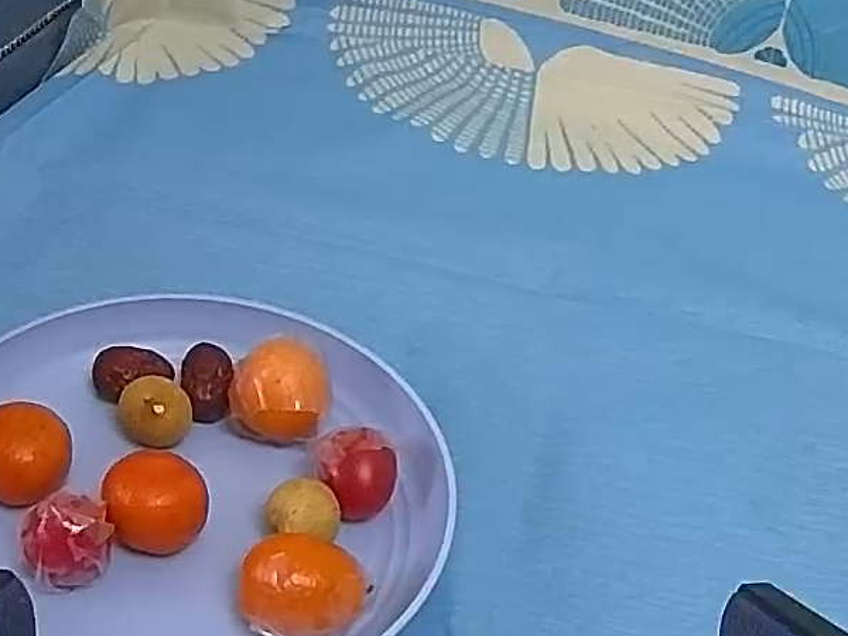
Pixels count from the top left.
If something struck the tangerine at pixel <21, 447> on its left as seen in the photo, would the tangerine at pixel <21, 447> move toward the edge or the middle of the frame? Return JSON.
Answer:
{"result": "the middle"}
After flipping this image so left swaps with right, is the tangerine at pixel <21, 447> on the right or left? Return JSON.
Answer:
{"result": "right"}
